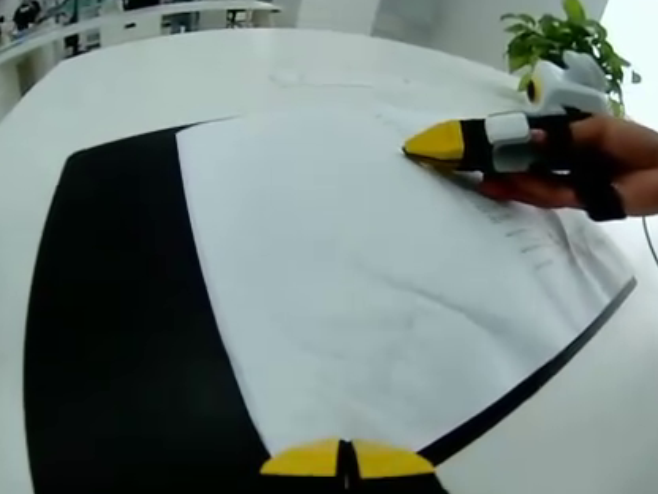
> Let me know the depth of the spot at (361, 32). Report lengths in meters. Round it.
Its depth is about 2.60 metres.
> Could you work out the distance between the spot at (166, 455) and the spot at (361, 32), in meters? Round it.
Approximately 3.26 metres.
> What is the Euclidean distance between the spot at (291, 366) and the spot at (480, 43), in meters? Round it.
Best guess: 3.06 metres.
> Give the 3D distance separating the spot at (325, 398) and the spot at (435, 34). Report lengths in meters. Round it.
Somewhere around 3.35 metres.
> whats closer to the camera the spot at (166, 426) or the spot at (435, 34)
Looks like the spot at (166, 426).
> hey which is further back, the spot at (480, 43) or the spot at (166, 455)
The spot at (480, 43) is farther.
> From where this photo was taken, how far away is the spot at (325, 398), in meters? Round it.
Its depth is about 0.13 metres.
